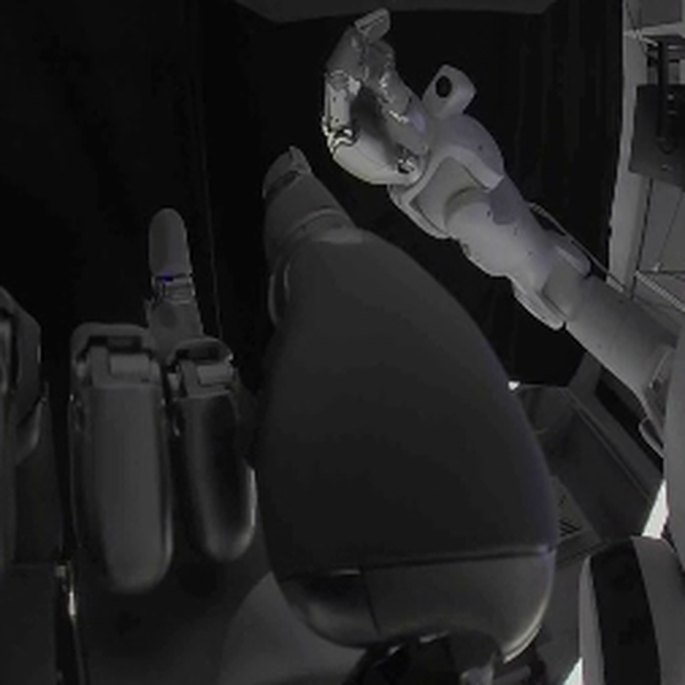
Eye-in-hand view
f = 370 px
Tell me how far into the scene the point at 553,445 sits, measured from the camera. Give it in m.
approx. 2.90 m
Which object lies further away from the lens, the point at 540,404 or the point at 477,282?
the point at 540,404
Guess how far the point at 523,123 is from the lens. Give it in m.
approx. 1.22 m
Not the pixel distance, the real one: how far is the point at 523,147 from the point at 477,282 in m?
approx. 0.46 m
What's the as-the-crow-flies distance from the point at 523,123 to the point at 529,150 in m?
approx. 0.09 m
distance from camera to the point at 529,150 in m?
approx. 1.26 m
